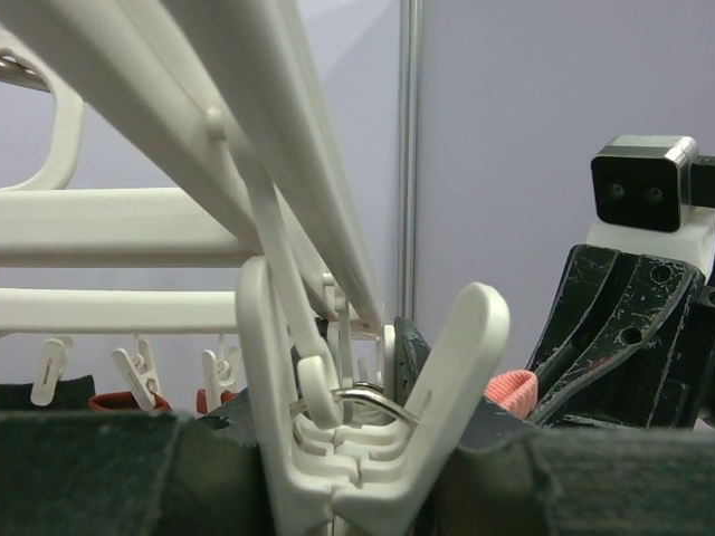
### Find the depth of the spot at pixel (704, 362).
approx. 21.0 cm

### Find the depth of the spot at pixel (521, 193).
approx. 85.4 cm

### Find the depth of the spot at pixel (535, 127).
approx. 82.3 cm

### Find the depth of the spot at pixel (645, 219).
approx. 23.6 cm

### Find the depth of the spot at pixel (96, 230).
approx. 9.2 cm

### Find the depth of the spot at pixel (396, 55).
approx. 91.7 cm

